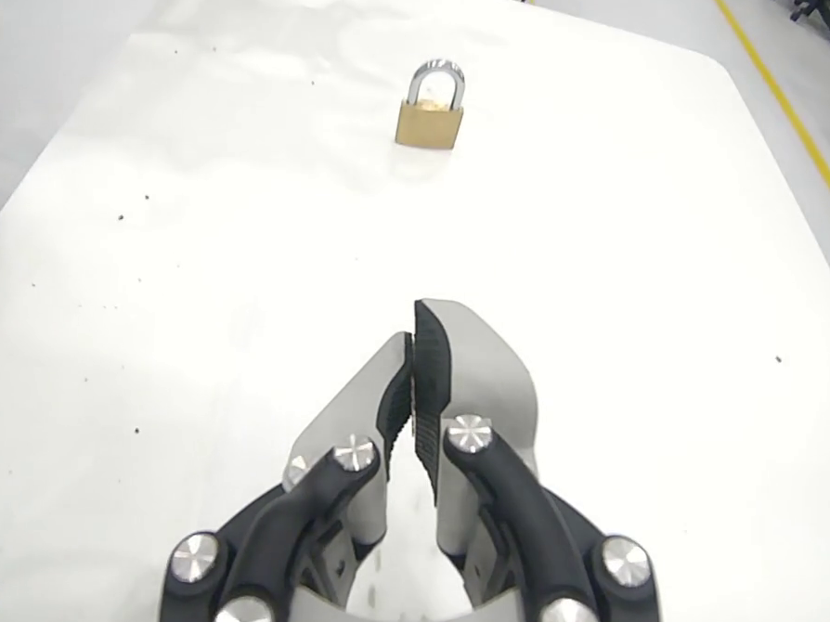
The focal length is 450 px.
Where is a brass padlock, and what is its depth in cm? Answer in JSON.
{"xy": [424, 125], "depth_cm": 31.8}
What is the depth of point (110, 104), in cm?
30.4
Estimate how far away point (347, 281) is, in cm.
25.8
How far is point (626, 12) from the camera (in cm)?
220.0
